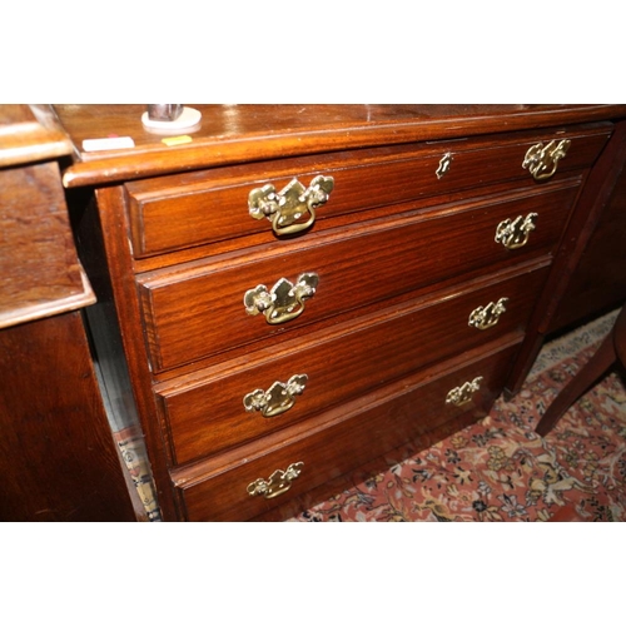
the bottom drawer @ (x=339, y=440) depth:
1.239 m
viewer distance to the top drawer @ (x=339, y=184):
0.928 m
est. length of the top drawer @ (x=339, y=184):
0.632 m
physical length of the brass hardware @ (x=291, y=204):
0.110 m
